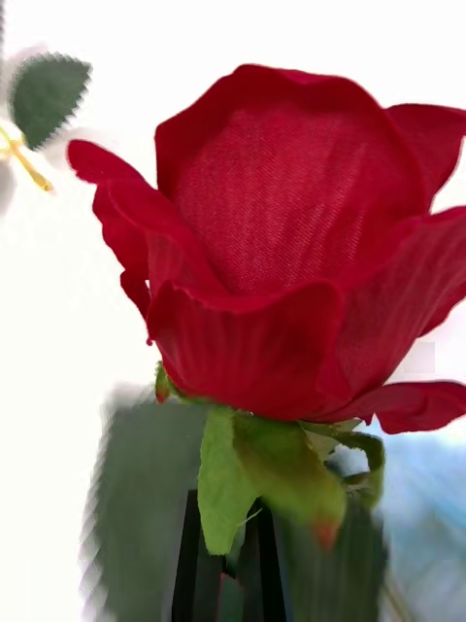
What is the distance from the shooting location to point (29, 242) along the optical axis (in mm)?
163

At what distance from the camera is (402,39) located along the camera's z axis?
0.180 metres

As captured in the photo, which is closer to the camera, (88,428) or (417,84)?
(88,428)

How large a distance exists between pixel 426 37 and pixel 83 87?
16.1 cm

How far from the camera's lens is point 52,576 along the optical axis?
5.67 inches

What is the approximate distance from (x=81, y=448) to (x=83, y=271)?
0.238 feet

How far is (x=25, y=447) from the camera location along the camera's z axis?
0.495 ft

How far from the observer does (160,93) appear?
6.85 inches

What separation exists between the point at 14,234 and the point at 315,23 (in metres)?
0.171

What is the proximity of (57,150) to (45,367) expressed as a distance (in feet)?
0.317

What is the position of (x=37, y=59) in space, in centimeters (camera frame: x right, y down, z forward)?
(-7.4, -9.6, 14.3)

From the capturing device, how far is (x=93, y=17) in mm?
179

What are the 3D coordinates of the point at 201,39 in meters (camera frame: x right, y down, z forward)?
(-0.014, -0.129, 0.178)

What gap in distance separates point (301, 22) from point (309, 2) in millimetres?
12

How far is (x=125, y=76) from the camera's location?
0.175 metres

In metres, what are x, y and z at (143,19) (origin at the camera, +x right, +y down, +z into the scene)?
(-0.042, -0.139, 0.179)

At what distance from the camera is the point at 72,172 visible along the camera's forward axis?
0.167 metres

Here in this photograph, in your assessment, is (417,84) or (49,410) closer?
(49,410)

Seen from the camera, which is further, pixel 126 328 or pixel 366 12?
pixel 366 12

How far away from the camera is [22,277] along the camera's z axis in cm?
16.1

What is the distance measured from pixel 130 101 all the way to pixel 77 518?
0.180 metres
